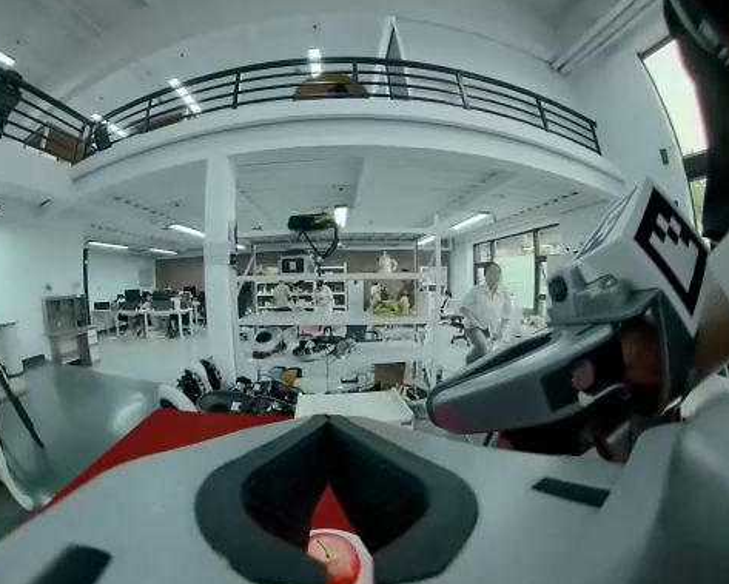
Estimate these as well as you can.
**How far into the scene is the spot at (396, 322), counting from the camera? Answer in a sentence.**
By my estimate, the spot at (396, 322) is 2.2 m from the camera.

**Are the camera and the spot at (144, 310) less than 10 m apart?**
yep

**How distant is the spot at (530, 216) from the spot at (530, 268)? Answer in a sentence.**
The spot at (530, 268) and the spot at (530, 216) sit about 1.2 m from each other.

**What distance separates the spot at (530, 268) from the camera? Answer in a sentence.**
Along the camera's viewing axis, the spot at (530, 268) is 5.1 m out.

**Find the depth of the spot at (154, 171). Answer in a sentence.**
The spot at (154, 171) lies at roughly 1.7 m from the camera.

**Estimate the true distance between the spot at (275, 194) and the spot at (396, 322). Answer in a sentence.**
The Euclidean distance from the spot at (275, 194) to the spot at (396, 322) measures 3.0 m.

